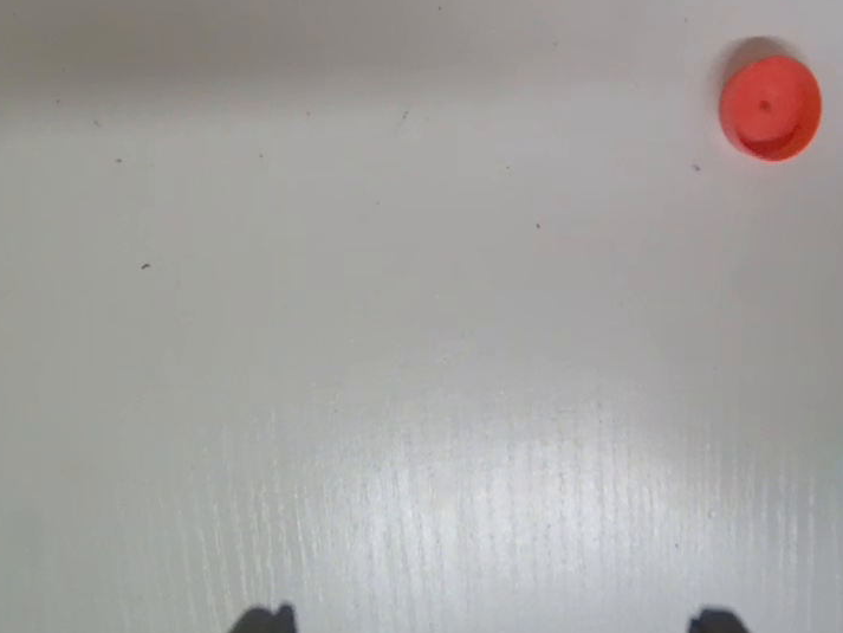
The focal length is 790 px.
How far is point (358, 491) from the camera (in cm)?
21.6
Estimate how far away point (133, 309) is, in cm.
20.3
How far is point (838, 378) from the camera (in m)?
0.232
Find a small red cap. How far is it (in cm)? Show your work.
Position in the image: (767, 103)
Edges: (726, 84), (815, 129)
Span in the image = √((815 - 726)² + (129 - 84)²) = 100 px
Real span ≈ 2.7 cm
Distance from the camera = focal length × real span / span in the image = 790 × 2.7 / 100 = 21.3 cm
